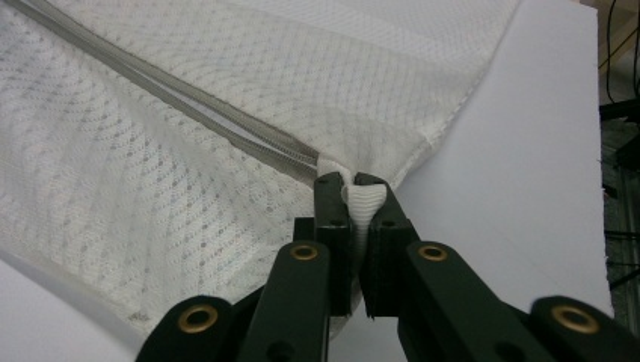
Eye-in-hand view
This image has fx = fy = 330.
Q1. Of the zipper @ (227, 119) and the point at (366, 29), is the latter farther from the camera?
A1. Yes.

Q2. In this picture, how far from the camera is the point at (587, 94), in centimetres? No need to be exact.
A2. About 25 centimetres.

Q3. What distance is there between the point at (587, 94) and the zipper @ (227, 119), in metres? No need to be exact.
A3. About 0.26 metres.

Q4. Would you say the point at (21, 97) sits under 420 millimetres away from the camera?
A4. Yes.

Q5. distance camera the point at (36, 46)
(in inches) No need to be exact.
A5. About 8 inches.

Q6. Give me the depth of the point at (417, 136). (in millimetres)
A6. About 192 millimetres.

